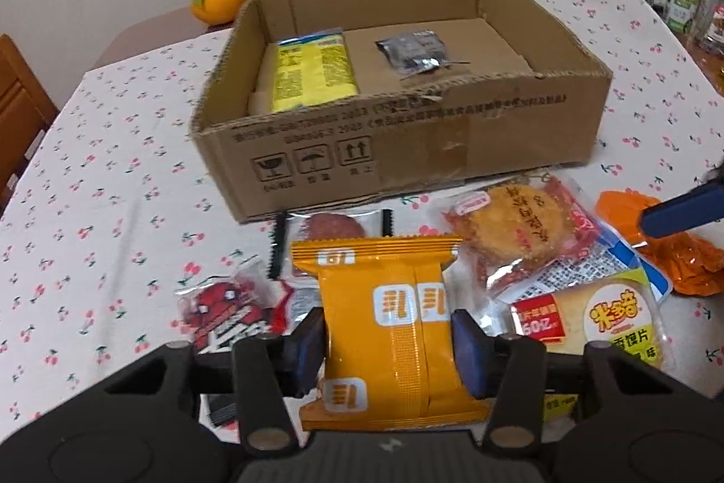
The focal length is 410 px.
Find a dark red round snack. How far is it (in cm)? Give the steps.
Position in the image: (322, 225)
Opposite edges: (303, 226), (361, 226)
Apparent span = 361 - 303 = 58 px
Physical span ≈ 3.5 cm
Depth = focal length · physical span / apparent span = 410 · 3.5 / 58 = 24.7 cm
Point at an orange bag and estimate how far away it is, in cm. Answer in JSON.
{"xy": [698, 268], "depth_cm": 19.0}
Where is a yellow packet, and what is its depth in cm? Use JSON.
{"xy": [313, 68], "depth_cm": 31.8}
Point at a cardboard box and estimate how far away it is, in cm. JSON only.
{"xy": [526, 103], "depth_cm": 22.1}
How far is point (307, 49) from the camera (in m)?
0.35
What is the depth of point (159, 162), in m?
0.31
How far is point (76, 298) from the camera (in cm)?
22.5
